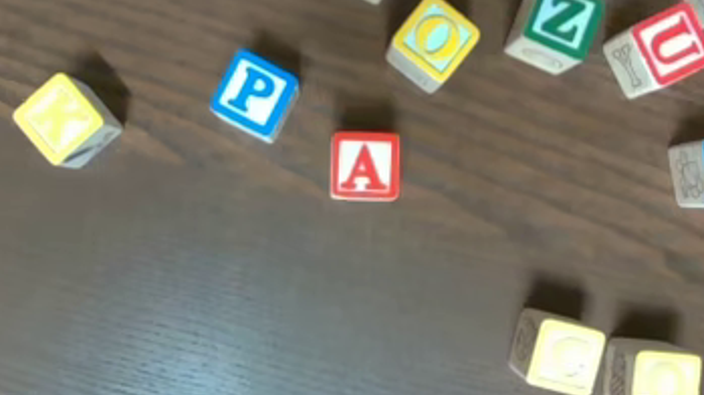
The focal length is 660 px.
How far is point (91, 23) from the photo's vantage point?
1.024 feet

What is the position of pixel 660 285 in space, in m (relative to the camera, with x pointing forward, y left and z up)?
(0.326, -0.150, -0.043)

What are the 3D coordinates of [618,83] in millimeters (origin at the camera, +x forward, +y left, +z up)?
(326, -129, 55)

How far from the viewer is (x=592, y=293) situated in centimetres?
32.4

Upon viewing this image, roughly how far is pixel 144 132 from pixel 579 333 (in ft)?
0.727

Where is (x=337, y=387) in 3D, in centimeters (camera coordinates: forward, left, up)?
(31.7, 0.7, -9.2)

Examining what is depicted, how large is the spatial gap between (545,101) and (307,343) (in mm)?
165

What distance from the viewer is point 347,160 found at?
288mm

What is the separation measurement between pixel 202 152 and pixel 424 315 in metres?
0.133

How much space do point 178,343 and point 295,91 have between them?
133 millimetres

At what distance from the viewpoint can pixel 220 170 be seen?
31.5cm

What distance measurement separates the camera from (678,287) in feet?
1.071

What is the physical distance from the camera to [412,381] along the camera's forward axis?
0.319m

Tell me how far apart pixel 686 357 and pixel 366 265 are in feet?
0.487

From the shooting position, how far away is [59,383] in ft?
1.015

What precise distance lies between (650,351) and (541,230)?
2.82 inches

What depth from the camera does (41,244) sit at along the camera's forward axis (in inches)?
12.19

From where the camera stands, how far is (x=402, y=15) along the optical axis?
320 millimetres
